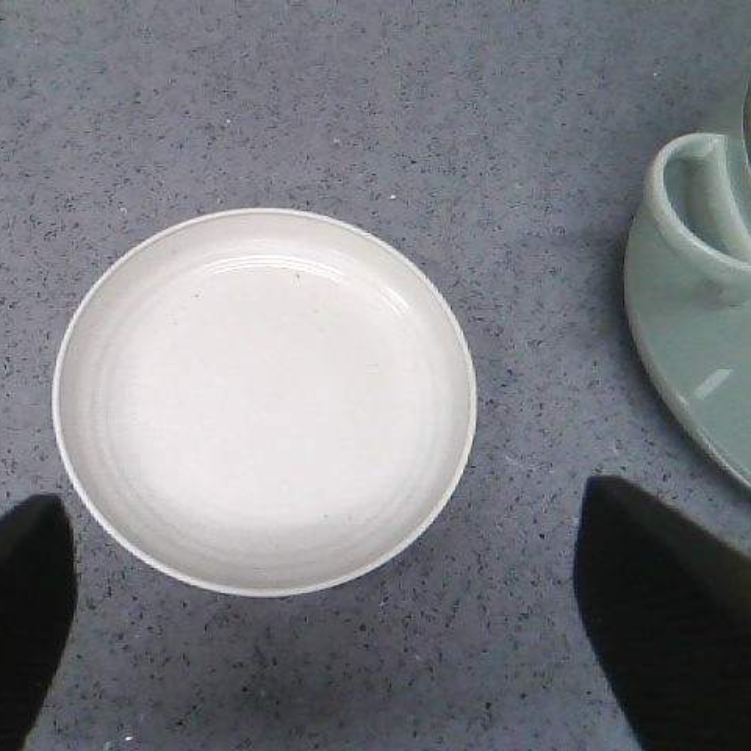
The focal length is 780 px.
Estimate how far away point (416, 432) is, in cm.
36.7
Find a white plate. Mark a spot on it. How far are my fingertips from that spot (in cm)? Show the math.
Where the fingertips would meet: at (325, 536), depth ≈ 12.0 cm
White plate: at (266, 387), depth ≈ 37.5 cm
Forward = object depth − fingertip depth = 37.5 − 12.0 = 25.5 cm
Right of the fingertips ≈ -2.8 cm
Down from the fingertips ≈ -0.8 cm
Distance = √(forward² + right² + down²) = √(25.5² + (-2.8)² + (-0.8)²) = 25.7 cm
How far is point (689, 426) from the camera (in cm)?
36.5
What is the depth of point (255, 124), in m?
0.469
